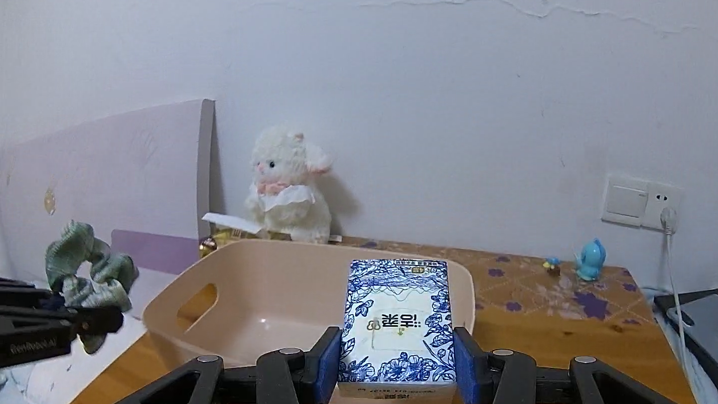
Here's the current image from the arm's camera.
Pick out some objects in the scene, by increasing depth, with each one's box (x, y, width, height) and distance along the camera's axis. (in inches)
white charging cable: [660, 207, 28, 168], 22.7 in
blue toy figurine: [576, 238, 30, 43], 23.2 in
white wall socket: [602, 175, 81, 55], 23.7 in
white plush sheep: [245, 126, 87, 117], 23.9 in
small yellow toy: [542, 257, 18, 20], 24.3 in

